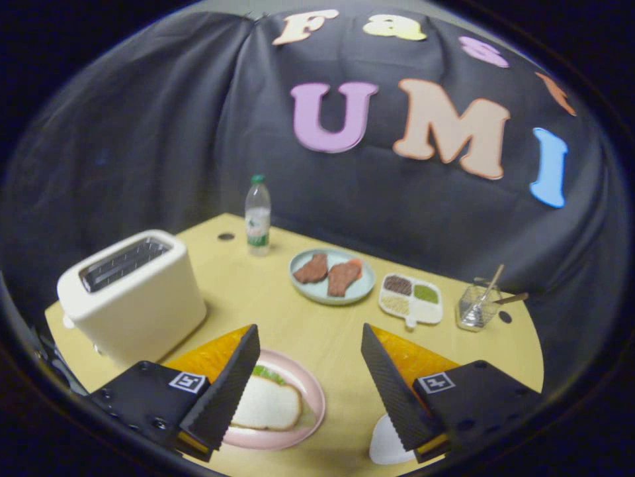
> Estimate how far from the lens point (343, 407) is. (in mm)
About 214mm.
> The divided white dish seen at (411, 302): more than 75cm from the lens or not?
No.
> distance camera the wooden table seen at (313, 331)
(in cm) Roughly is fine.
About 36cm.
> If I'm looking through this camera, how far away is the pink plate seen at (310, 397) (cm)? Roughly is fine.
About 21cm.
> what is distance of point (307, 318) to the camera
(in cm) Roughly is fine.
About 39cm.
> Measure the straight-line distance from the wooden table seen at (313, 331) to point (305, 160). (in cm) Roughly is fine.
About 61cm.
